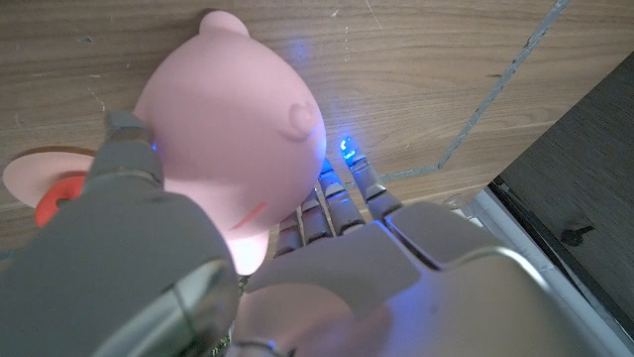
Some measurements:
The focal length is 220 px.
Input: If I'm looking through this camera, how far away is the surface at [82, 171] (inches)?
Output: Around 8.5 in.
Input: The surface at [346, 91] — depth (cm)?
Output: 23.5 cm or so.
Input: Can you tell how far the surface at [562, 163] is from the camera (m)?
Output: Approximately 1.130 m.
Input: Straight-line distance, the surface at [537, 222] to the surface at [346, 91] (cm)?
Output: Roughly 172.9 cm.
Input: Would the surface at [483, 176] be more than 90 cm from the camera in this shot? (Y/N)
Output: N.
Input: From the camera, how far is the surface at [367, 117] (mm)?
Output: Approximately 269 mm.
